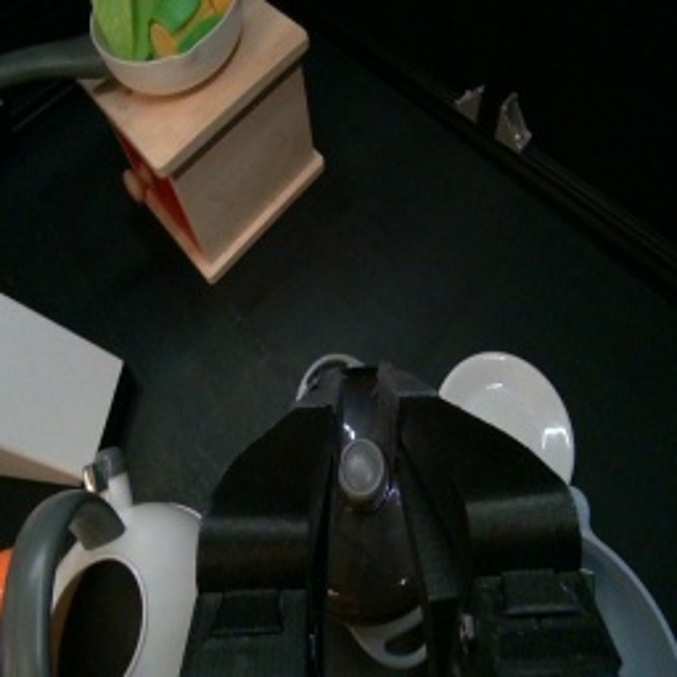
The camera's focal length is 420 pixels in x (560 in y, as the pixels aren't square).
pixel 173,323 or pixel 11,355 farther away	Pixel 173,323.
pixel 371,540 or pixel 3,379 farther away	Pixel 3,379.
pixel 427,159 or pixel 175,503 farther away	Pixel 427,159.
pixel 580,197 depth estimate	34.6 centimetres.
